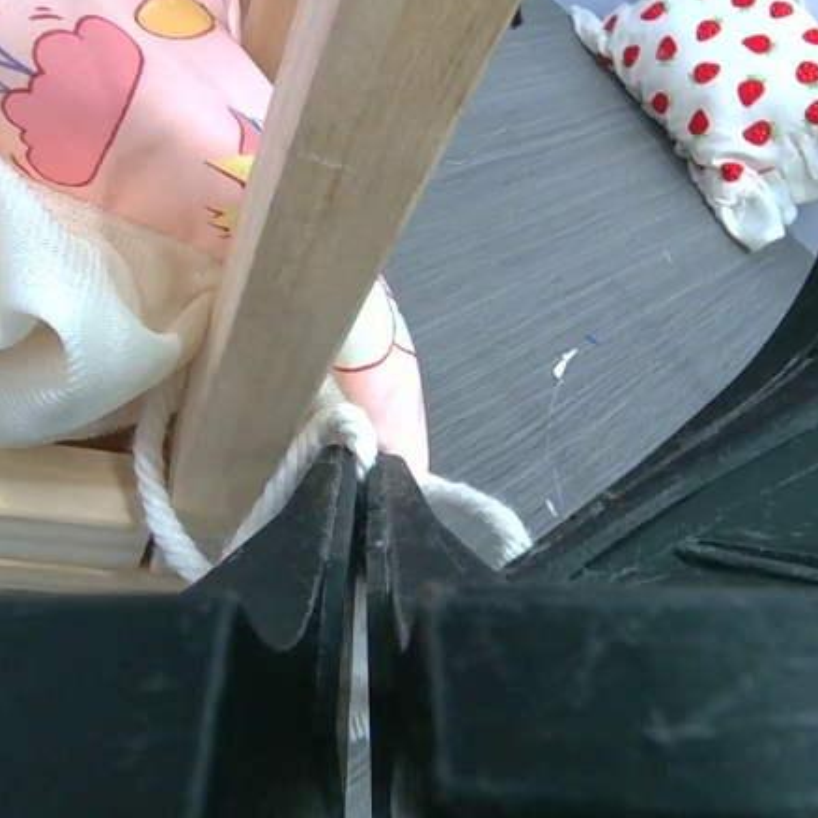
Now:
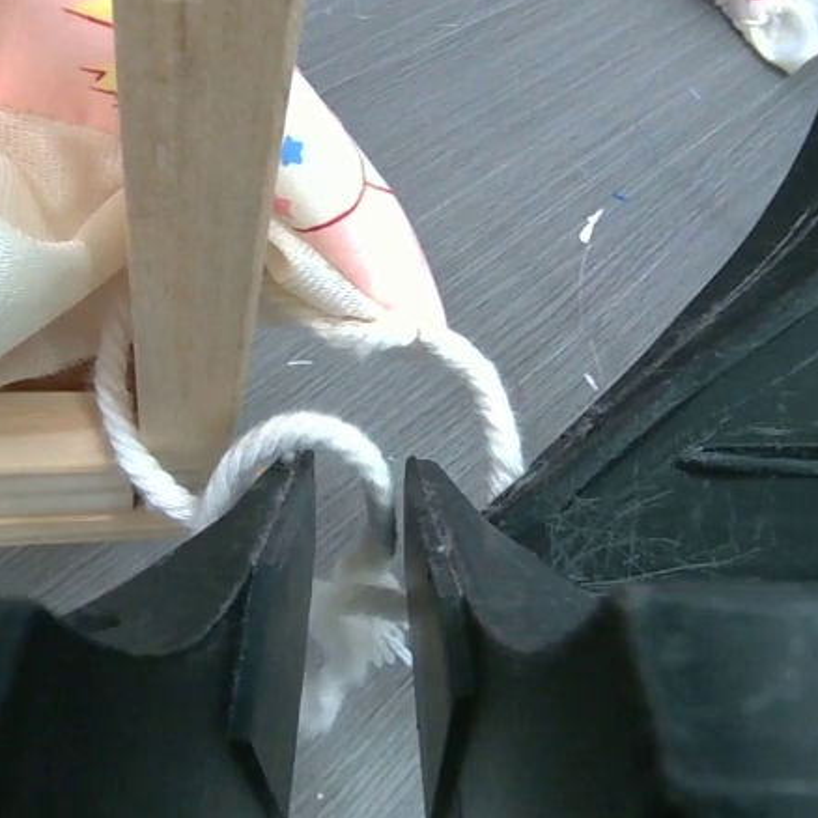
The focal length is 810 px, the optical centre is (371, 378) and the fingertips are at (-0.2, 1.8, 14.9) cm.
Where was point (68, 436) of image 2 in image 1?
[99, 492]
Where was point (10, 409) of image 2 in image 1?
[50, 460]
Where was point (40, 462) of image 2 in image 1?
[70, 512]
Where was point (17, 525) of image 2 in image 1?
[24, 569]
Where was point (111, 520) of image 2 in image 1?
[111, 575]
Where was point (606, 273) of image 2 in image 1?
[573, 408]
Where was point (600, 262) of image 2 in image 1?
[569, 397]
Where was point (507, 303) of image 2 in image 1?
[481, 424]
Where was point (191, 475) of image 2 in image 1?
[209, 544]
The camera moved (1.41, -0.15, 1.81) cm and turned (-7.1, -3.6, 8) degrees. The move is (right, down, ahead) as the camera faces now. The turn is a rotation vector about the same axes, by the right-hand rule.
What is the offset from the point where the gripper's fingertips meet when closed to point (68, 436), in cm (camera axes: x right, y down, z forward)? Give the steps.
In image 1: (99, 492)
Lens distortion: small
With the camera's turn undone = (99, 492) rotated by (7.1, 3.6, -8) degrees = (168, 422)
Parallax in x = 168 - 68 = 100 px
Pixels from centre = 168 - 371 = -203 px
Depth = (focal length * move right - pixels from centre * move ahead) / parallax = (810 * 1.41 - (-203) * 1.81) / 100 = (1142.1 - (-367.43)) / 100 = 1509.53 / 100 = 15.1 cm
Right of the camera = (x - centre x) * depth / focal length = (68 - 371) * 15.1 / 810 = -5.6 cm
Down from the camera = (y - centre y) * depth / focal length = (436 - 378) * 15.1 / 810 = 1.1 cm
From the fingertips = (right, down, depth) - fingertips = (-5.6, 1.1, 15.1) - (-0.2, 1.8, 14.9) = (-5.4, -0.7, 0.2) cm
Would the fingertips close on that exact spot? no
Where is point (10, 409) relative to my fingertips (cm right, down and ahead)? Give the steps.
In image 1: (50, 460)
Lens distortion: small
With the camera's turn undone = (50, 460) rotated by (7.1, 3.6, -8) degrees = (117, 398)
Parallax in x = 117 - 10 = 107 px
Pixels from centre = 117 - 371 = -254 px
Depth = (focal length * move right - pixels from centre * move ahead) / parallax = (810 * 1.41 - (-254) * 1.81) / 107 = (1142.1 - (-459.74)) / 107 = 1601.84 / 107 = 15.0 cm
Right of the camera = (x - centre x) * depth / focal length = (10 - 371) * 15.0 / 810 = -6.7 cm
Down from the camera = (y - centre y) * depth / focal length = (409 - 378) * 15.0 / 810 = 0.6 cm
From the fingertips = (right, down, depth) - fingertips = (-6.7, 0.6, 15.0) - (-0.2, 1.8, 14.9) = (-6.5, -1.2, 0.1) cm
Would the fingertips close on that exact spot? no
